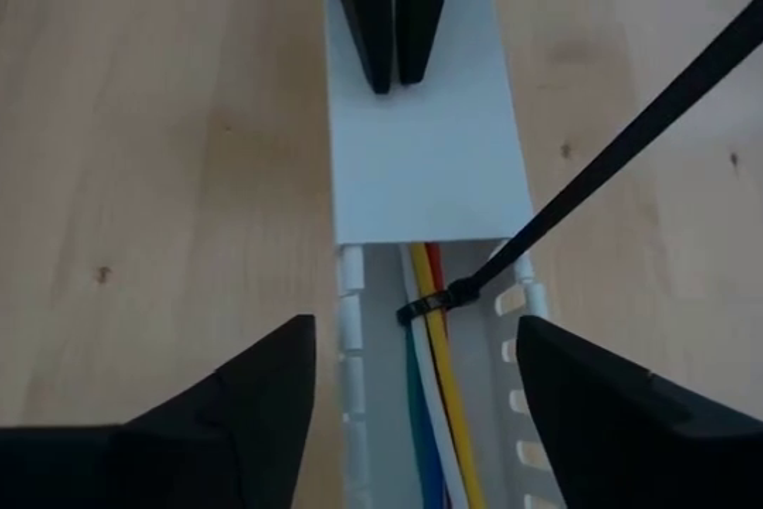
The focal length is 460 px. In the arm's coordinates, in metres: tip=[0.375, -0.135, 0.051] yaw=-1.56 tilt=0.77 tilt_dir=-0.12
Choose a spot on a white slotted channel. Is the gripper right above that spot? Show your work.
White slotted channel: at (359, 352)
Where the gripper would land: (388, 362)
Offset right in the picture ≈ -0.013 m
Offset up in the picture ≈ -0.004 m
Picture right, in the arm's axes = (cos(yaw), sin(yaw)) = (cos(-1.56), sin(-1.56)) = (0.011, -1.000)
Picture up, in the arm's axes = (-sin(yaw), cos(yaw)) = (1.000, 0.011)
Move = offset right * picture right + offset up * picture up = -0.013 * (0.011, -1.000) + (-0.004) * (1.000, 0.011) = (-0.004, 0.013) m
Target = tip + move = (0.375, -0.135) + (-0.004, 0.013) = (0.371, -0.122) m
Length of the move = sqrt((-0.004)^2 + 0.013^2) = 0.014 m
Lined up (within 0.02 m)? 0.014 < 0.02, so yes
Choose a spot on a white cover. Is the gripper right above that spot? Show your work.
White cover: at (424, 156)
Where the gripper would land: (388, 362)
Offset right in the picture ≈ 0.002 m
Offset up in the picture ≈ 0.044 m
Picture right, in the arm's axes = (cos(yaw), sin(yaw)) = (cos(-1.56), sin(-1.56)) = (0.011, -1.000)
Picture up, in the arm's axes = (-sin(yaw), cos(yaw)) = (1.000, 0.011)
Move = offset right * picture right + offset up * picture up = 0.002 * (0.011, -1.000) + 0.044 * (1.000, 0.011) = (0.044, -0.002) m
Target = tip + move = (0.375, -0.135) + (0.044, -0.002) = (0.419, -0.137) m
Length of the move = sqrt(0.044^2 + (-0.002)^2) = 0.044 m
Lined up (within 0.02 m)? 0.044 >= 0.02, so no
